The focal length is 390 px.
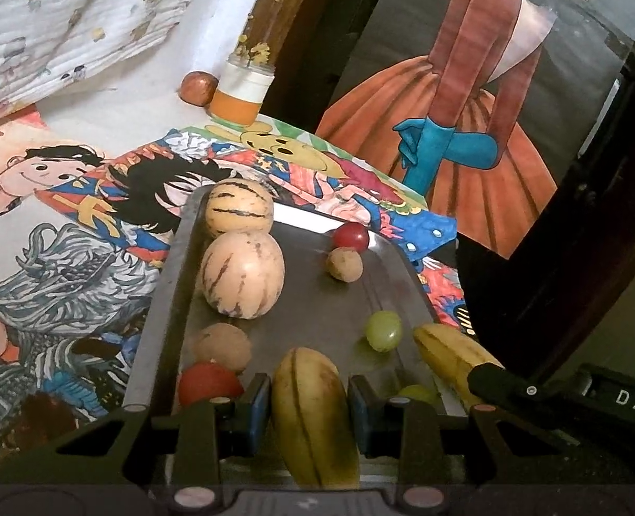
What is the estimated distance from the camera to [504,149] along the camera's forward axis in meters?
0.838

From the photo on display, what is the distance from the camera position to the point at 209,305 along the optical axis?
0.225 m

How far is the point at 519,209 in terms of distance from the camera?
2.949 ft

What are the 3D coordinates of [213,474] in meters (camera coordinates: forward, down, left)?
(0.065, 0.041, 0.020)

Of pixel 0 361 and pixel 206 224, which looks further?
pixel 206 224

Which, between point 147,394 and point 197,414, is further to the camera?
point 147,394

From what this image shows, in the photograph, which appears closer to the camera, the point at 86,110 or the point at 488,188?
the point at 86,110

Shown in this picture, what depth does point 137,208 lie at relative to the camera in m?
0.281

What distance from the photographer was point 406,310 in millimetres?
312

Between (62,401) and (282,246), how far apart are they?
222 mm

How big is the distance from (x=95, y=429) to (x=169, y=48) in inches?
24.40

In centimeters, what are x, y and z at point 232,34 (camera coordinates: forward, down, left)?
(61.4, -40.9, 15.0)

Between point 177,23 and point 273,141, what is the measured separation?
243mm

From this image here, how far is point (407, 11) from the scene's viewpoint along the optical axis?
731 mm

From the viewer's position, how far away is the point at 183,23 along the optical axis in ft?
1.712

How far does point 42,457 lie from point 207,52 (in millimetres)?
724

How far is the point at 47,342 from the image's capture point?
0.150 metres

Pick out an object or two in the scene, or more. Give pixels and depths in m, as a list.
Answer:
- green grape (383, 330): 0.251 m
- red fruit (208, 381): 0.151 m
- red grape (350, 236): 0.343 m
- orange-and-white jar (242, 91): 0.554 m
- metal tray (180, 261): 0.227 m
- reddish fruit (198, 88): 0.586 m
